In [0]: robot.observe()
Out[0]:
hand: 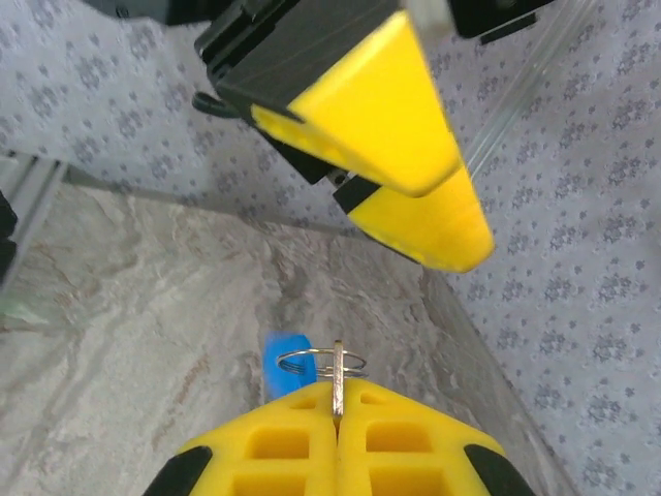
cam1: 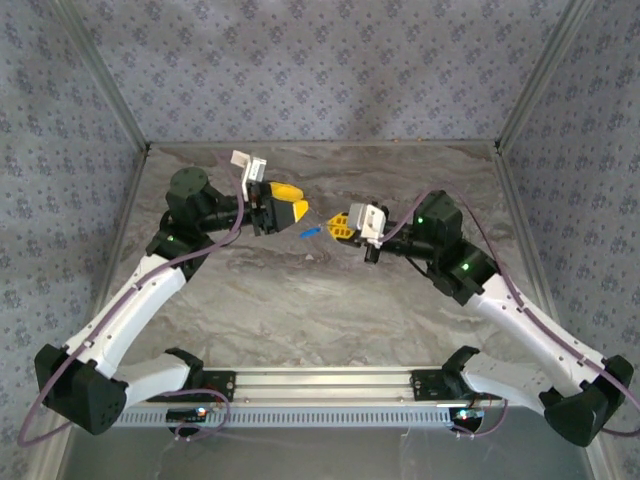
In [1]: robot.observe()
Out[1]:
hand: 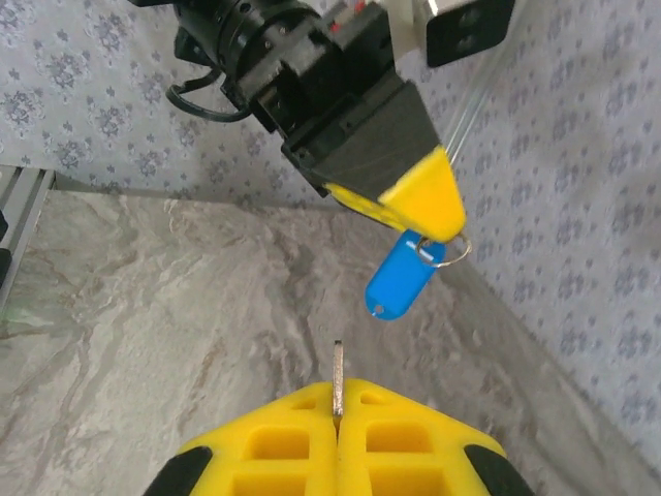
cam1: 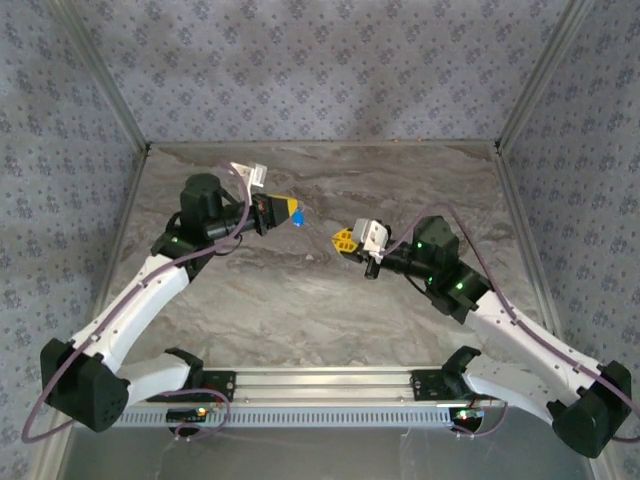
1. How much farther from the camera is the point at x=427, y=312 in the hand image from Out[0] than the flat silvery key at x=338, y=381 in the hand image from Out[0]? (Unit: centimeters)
approximately 66.9 centimetres
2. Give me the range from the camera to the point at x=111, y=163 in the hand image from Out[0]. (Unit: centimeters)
approximately 68.0 centimetres
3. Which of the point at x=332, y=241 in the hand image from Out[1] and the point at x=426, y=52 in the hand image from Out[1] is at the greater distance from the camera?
the point at x=332, y=241 in the hand image from Out[1]
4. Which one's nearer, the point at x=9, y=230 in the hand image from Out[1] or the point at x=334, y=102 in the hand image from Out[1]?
the point at x=334, y=102 in the hand image from Out[1]
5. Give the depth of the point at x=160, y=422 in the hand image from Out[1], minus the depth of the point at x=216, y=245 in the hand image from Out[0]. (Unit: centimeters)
-27.8 centimetres
